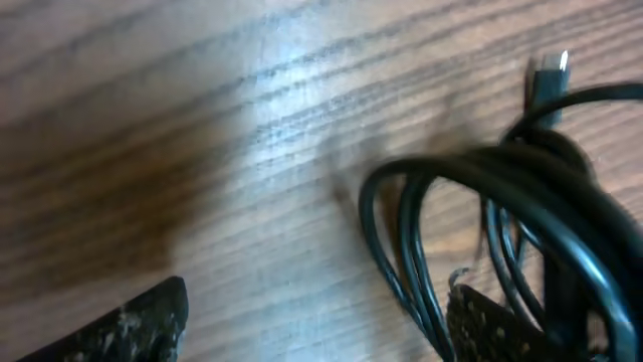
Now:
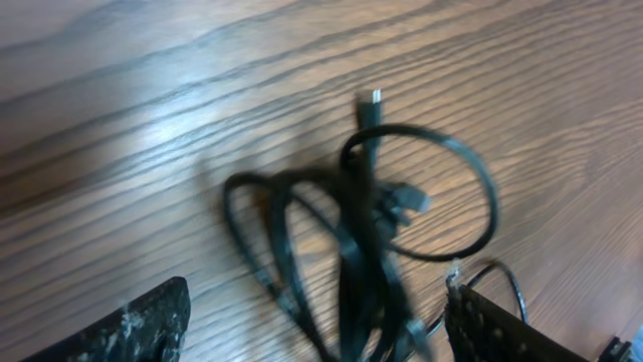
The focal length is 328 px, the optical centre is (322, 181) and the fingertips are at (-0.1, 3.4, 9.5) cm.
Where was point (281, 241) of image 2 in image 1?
[413, 239]
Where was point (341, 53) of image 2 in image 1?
[512, 7]
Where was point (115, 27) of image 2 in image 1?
out of view
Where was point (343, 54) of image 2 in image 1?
[515, 9]
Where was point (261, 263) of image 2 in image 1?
[388, 261]
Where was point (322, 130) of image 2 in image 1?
[483, 102]
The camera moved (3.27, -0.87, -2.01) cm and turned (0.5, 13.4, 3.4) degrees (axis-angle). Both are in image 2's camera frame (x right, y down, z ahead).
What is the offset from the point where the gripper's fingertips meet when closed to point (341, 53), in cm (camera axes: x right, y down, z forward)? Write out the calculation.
Match in image 1: (512, 7)
Lens distortion: small
Without the rotation = (512, 7) rotated by (-0.5, -13.4, -3.4) degrees = (411, 19)
Parallax in x = 411 − 341 = 70 px
Pixels from centre = 411 − 322 = 89 px
Depth = (focal length × move right − pixels from centre × move ahead) / parallax = (328 × 3.27 − 89 × (-2.01)) / 70 = (1072.56 − (-178.89)) / 70 = 1251.45 / 70 = 17.9 cm
Right of the camera = (x − centre x) × depth / focal length = (341 − 322) × 17.9 / 328 = 1.0 cm
Down from the camera = (y − centre y) × depth / focal length = (53 − 181) × 17.9 / 328 = -7.0 cm
From the fingertips = (right, down, depth) − fingertips = (1.0, -7.0, 17.9) − (-0.1, 3.4, 9.5) = (1.1, -10.4, 8.4) cm
If I closed now, would that point be between the fingertips? no
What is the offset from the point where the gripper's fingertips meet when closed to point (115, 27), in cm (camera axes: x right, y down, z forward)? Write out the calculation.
Match in image 1: out of view, so can't triangulate
Depth ≈ 11.8 cm
Right of the camera ≈ -7.6 cm
Down from the camera ≈ -5.6 cm
From the fingertips = (right, down, depth) − fingertips = (-7.6, -5.6, 11.8) − (-0.1, 3.4, 9.5) = (-7.5, -9.0, 2.3) cm
If I closed now, would that point be between the fingertips? no
